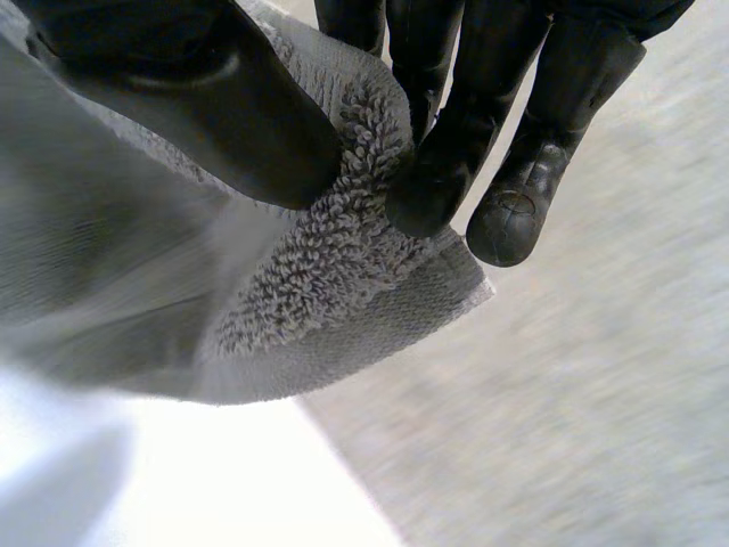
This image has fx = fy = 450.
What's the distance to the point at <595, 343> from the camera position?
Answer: 55.9 centimeters.
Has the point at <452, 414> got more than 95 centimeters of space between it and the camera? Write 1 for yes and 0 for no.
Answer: 0
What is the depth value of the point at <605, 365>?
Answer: 55.7 centimeters.
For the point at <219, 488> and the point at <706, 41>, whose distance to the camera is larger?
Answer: The point at <706, 41>.
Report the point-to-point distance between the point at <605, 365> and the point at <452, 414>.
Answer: 20.2 centimeters.
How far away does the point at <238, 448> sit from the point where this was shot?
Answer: 48.0 centimeters.
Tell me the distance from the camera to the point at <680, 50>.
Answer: 52.6 centimeters.
